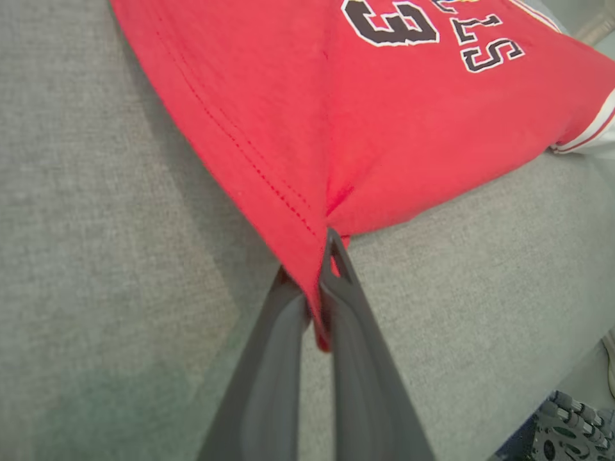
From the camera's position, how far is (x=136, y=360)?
0.099 m

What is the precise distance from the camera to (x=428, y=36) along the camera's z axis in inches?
8.71

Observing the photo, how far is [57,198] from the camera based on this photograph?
0.331 feet

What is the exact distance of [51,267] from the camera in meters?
0.096

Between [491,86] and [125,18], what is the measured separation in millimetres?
230

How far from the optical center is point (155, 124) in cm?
12.2

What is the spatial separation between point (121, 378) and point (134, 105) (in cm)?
10.0

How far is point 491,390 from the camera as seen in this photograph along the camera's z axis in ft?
0.539

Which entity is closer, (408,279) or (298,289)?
(298,289)

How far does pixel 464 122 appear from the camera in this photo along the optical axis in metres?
0.190

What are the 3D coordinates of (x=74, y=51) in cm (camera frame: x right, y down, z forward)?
(-9.3, -7.2, 11.7)

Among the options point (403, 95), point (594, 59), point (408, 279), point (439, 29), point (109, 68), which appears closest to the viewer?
point (109, 68)

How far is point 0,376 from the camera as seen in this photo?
0.278 feet

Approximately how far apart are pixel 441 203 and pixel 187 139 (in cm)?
13.6

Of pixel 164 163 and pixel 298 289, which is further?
pixel 164 163

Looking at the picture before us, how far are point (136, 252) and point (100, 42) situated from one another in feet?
0.301

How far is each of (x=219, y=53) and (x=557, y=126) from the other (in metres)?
0.239

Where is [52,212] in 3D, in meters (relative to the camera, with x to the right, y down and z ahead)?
(-0.084, -0.006, 0.100)

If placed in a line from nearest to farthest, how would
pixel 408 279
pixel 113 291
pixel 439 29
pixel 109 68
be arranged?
pixel 113 291, pixel 109 68, pixel 408 279, pixel 439 29

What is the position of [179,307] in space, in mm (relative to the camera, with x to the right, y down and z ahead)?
(-44, 27, 108)

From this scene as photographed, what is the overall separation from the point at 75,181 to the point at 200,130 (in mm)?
46

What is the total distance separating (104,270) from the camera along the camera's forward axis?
101 millimetres

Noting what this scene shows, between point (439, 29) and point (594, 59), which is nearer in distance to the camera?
point (439, 29)
